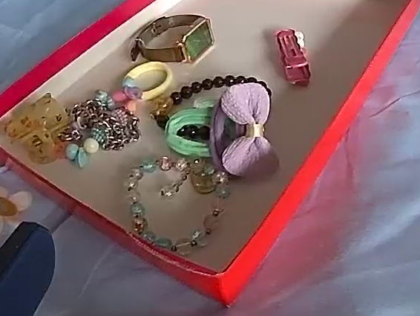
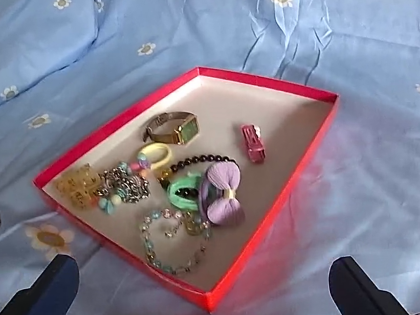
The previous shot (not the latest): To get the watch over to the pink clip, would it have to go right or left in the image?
right
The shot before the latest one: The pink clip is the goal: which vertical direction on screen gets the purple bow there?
up
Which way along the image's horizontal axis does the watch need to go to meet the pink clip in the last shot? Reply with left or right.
right
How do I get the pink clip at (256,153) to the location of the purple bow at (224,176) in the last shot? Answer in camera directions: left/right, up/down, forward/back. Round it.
4 cm to the left, then 2 cm down, then 6 cm back
